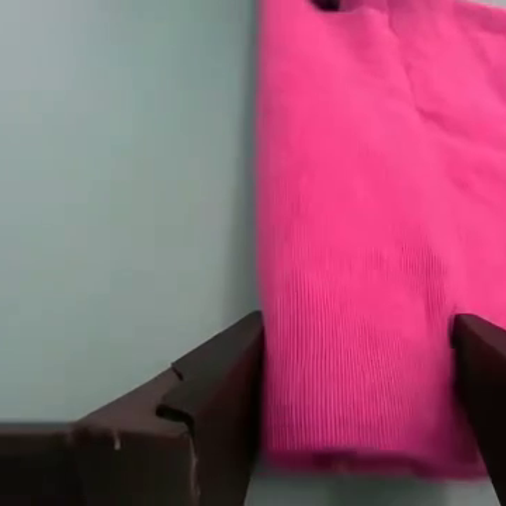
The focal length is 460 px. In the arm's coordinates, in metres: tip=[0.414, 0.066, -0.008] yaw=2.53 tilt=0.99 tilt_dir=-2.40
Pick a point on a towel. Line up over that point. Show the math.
Towel: at (426, 241)
Where the gripper would land: (361, 332)
Gap right in the picture ≈ 0.014 m
Gap up in the picture ≈ 0.022 m
Picture right, in the arm's axes = (cos(yaw), sin(yaw)) = (cos(2.53), sin(2.53)) = (-0.819, 0.574)
Picture up, in the arm's axes = (-sin(yaw), cos(yaw)) = (-0.574, -0.819)
Move = gap right × picture right + gap up × picture up = 0.014 × (-0.819, 0.574) + 0.022 × (-0.574, -0.819) = (-0.024, -0.010) m
New position = tip + move = (0.414, 0.066) + (-0.024, -0.010) = (0.390, 0.056) m
Length of the move = √((-0.024)² + (-0.010)²) = 0.026 m
Lined up before the move (within 0.02 m)? 0.026 ≥ 0.02, so no
